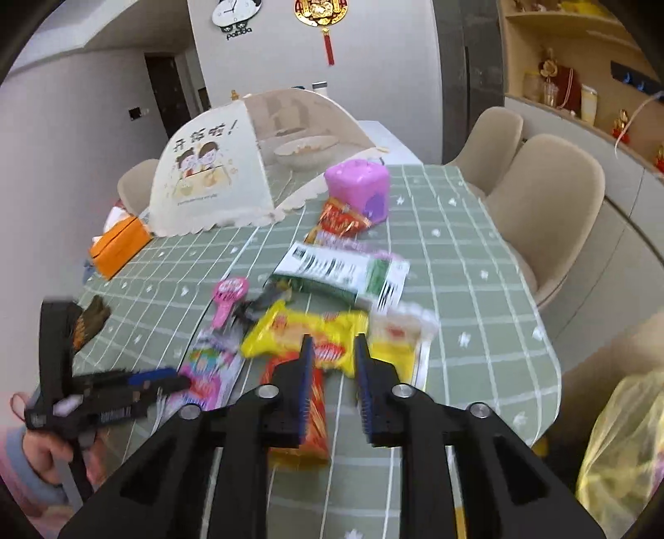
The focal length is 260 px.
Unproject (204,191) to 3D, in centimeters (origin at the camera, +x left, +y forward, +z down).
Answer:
(26.9, 47.1, -18.5)

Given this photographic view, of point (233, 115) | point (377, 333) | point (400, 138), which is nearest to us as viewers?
point (377, 333)

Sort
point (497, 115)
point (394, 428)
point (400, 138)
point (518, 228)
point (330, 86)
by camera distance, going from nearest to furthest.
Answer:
point (394, 428)
point (518, 228)
point (497, 115)
point (330, 86)
point (400, 138)

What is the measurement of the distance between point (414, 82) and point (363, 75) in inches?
15.57

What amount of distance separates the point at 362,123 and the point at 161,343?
3.687 feet

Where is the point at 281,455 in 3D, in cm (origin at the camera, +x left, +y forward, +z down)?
(4.5, 18.4, 15.5)

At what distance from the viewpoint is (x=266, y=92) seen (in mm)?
543

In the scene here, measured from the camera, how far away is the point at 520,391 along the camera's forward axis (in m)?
0.182

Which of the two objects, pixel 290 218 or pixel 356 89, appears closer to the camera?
pixel 290 218

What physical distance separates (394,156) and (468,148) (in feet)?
2.559

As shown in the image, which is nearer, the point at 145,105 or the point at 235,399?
the point at 235,399

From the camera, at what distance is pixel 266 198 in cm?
45.9

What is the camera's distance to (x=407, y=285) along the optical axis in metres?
0.302

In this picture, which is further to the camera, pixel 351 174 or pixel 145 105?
pixel 145 105

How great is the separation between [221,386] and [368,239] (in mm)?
281

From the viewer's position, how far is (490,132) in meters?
0.885

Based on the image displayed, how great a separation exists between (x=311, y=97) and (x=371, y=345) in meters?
0.655

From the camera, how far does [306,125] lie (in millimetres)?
642

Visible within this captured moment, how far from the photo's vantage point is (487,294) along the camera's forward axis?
0.271 metres

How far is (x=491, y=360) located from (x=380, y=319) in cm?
13.3

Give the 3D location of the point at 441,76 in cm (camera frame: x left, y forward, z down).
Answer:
(-82.7, 135.4, -154.1)

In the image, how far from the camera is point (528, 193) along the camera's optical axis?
0.639 metres

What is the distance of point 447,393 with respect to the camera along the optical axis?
203 mm
